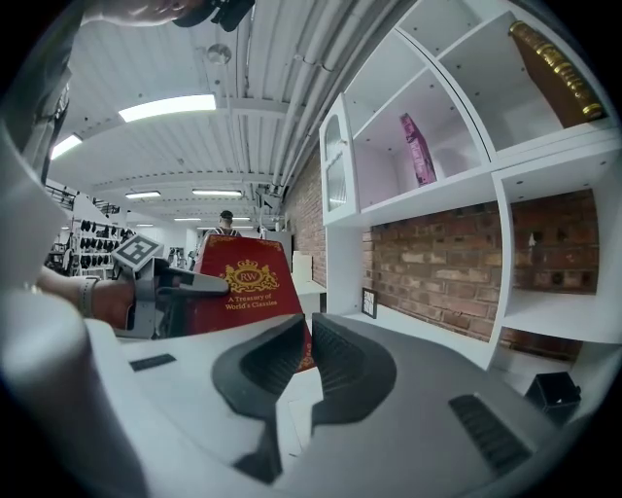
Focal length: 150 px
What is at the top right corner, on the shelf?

A brown book with a gold spine

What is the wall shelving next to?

The white shelving is against a brick wall.

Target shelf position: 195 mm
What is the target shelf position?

195 mm

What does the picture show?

A wrist or gripper camera view of a red book held by a gripper near white shelves on a brick wall, in a large room with ceiling lights.

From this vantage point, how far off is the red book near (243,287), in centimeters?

Roughly 23 cm

